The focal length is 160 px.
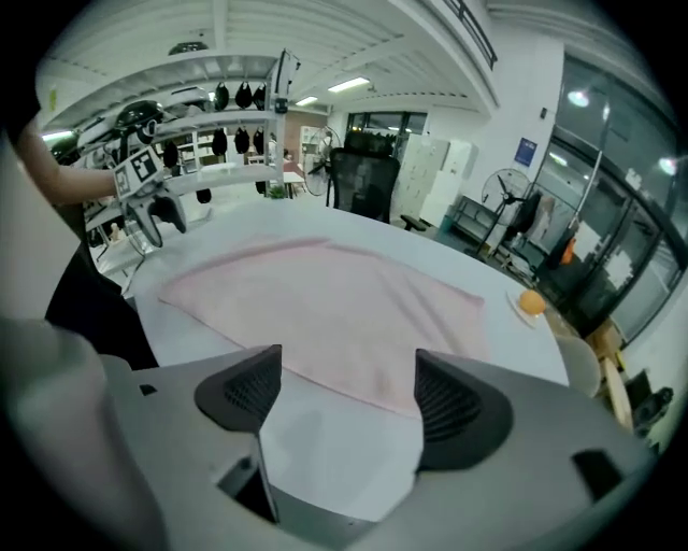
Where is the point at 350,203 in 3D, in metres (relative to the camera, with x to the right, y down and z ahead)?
(0.029, -0.493, 1.116)

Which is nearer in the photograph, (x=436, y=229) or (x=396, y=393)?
(x=396, y=393)

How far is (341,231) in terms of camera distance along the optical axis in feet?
1.561

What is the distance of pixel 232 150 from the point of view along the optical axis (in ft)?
11.331

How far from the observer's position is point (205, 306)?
0.742 feet

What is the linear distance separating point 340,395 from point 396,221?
3.289 meters

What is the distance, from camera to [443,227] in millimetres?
2638

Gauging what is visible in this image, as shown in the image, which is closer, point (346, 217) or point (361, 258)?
point (361, 258)

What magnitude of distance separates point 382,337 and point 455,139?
11.988 feet

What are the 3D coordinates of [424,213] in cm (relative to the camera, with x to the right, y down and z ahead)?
(151.0, -114.8, 289.4)

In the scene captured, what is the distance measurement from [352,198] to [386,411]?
117.1 cm

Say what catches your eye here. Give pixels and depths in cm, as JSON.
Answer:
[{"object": "towel", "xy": [333, 306], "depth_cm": 27.1}]

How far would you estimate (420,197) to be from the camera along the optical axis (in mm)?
2854

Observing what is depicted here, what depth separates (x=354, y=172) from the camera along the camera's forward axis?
1025mm

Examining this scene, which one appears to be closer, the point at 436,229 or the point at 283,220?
the point at 283,220

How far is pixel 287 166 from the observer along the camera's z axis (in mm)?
2814

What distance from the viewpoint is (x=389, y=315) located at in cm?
27.2

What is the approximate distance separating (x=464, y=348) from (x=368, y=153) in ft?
4.018
